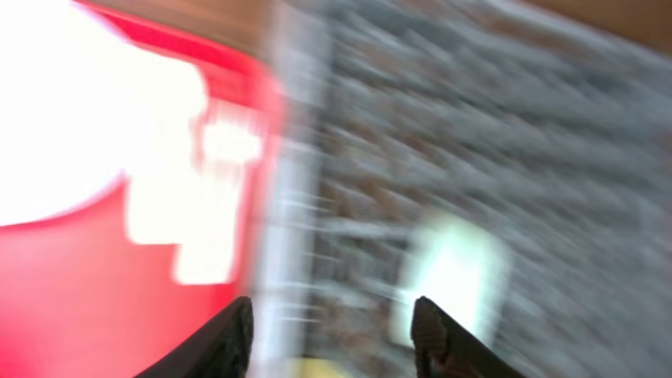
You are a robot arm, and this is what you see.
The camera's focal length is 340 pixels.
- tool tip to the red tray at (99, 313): 26 cm
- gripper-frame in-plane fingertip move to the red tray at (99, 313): left: 19 cm; down: 13 cm
